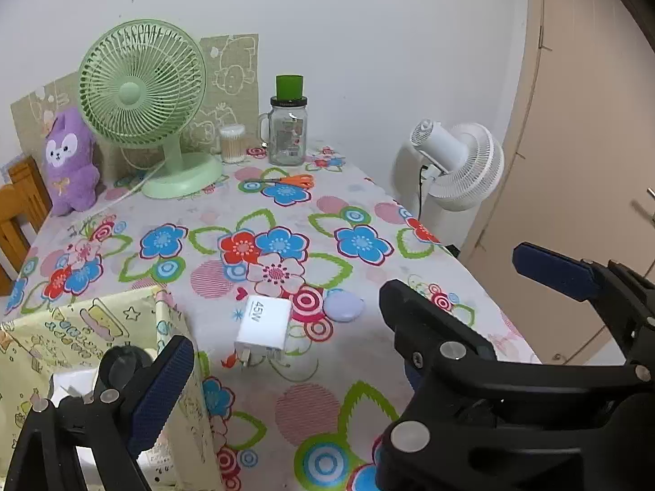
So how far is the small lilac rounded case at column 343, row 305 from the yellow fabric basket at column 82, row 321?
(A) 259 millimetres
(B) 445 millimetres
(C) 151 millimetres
(A)
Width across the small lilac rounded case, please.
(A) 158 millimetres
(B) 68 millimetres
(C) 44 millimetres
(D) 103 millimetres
(C)
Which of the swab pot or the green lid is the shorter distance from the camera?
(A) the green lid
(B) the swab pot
(A)
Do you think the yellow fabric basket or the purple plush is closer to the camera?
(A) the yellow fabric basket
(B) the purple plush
(A)
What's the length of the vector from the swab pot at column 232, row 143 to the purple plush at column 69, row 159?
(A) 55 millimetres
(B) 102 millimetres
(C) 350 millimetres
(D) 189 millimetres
(C)
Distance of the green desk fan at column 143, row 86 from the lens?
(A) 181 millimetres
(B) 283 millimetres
(B)
